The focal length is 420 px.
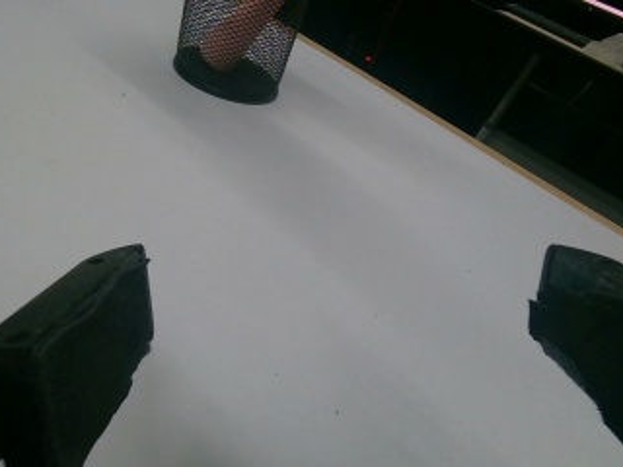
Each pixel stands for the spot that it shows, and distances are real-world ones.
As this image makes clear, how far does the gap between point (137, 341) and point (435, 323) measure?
0.15m

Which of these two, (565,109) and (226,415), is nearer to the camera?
(226,415)

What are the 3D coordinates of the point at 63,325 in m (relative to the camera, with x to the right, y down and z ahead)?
(-0.036, 0.013, 0.060)

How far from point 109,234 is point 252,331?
0.233 feet

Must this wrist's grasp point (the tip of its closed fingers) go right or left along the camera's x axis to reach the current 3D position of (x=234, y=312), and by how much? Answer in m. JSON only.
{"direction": "left", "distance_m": 0.037}

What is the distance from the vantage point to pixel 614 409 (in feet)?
0.23

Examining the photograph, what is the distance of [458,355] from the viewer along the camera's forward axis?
0.628 feet

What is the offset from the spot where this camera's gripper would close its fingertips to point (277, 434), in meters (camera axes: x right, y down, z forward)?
(-0.018, 0.058, 0.022)

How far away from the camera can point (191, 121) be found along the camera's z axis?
263 millimetres

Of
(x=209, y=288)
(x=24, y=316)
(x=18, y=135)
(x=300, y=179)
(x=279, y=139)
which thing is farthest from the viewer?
(x=279, y=139)

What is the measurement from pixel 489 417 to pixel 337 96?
30.7 centimetres

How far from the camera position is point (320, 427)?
0.14m

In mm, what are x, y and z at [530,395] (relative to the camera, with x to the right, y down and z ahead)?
(98, 73, 189)

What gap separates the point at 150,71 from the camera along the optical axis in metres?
0.30

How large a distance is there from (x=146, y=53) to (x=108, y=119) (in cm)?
11.2

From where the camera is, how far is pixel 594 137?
1.51m

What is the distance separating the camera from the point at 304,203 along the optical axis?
9.43 inches

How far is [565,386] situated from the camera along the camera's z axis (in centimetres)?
20.3

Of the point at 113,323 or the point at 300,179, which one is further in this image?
the point at 300,179

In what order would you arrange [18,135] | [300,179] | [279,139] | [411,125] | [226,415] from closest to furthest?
[226,415] → [18,135] → [300,179] → [279,139] → [411,125]

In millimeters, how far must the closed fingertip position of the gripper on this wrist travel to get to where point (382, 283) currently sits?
104

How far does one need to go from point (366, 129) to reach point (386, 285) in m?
0.19

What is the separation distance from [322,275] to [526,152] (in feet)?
5.44

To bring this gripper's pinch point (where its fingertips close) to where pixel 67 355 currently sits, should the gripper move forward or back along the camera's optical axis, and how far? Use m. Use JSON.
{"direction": "back", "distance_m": 0.052}

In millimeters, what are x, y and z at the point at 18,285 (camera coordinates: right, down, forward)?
(-99, 17, 140)

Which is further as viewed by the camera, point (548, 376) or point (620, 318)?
point (548, 376)

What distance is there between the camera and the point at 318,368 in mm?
158
